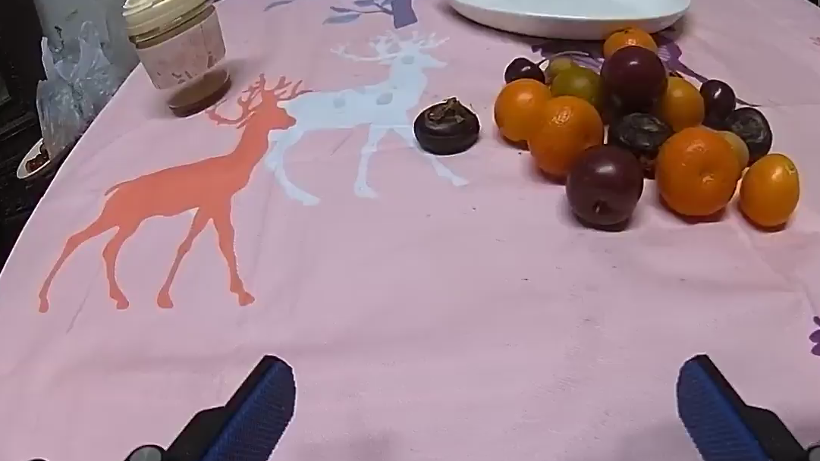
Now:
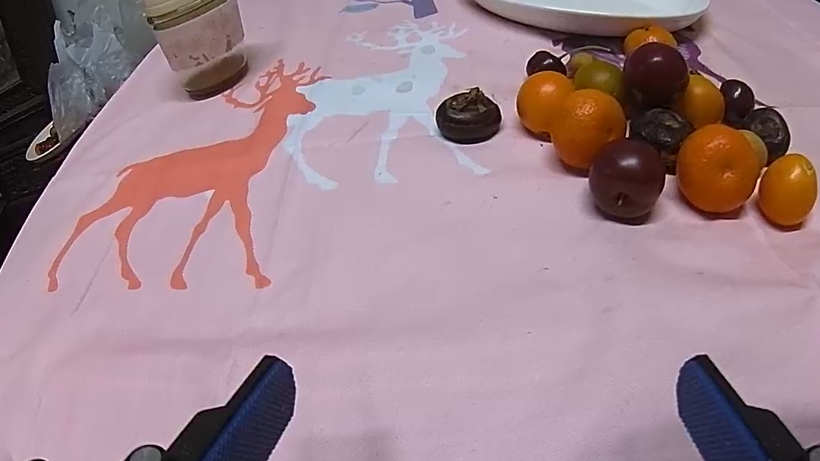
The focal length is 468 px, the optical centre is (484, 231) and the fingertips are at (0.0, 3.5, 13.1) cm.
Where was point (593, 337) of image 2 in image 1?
[577, 347]
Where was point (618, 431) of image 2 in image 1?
[601, 442]
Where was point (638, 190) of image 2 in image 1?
[616, 197]
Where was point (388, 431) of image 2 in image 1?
[376, 443]
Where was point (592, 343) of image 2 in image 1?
[577, 353]
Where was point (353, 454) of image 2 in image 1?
out of view
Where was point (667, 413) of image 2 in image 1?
[656, 420]
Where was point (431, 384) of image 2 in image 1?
[418, 396]
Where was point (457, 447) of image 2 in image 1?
[442, 460]
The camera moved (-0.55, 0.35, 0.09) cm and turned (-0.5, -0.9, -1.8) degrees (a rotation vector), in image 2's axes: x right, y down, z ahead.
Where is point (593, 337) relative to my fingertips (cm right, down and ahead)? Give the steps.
In image 1: (577, 347)
Lens distortion: too large to triangulate
Depth: about 17.2 cm
Right of the camera: about 4.2 cm
Down from the camera: about 4.0 cm
Offset = (right, down, depth) - fingertips = (4.2, 4.0, 17.2) - (0.0, 3.5, 13.1) = (4.2, 0.5, 4.1) cm
Would the fingertips close on that exact spot? no
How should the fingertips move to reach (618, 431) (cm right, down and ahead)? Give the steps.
In image 1: (601, 442)
Lens distortion: too large to triangulate
Depth: about 14.4 cm
Right of the camera: about 4.6 cm
Down from the camera: about 6.8 cm
Offset = (right, down, depth) - fingertips = (4.6, 6.8, 14.4) - (0.0, 3.5, 13.1) = (4.6, 3.3, 1.3) cm
Would the fingertips close on that exact spot? no
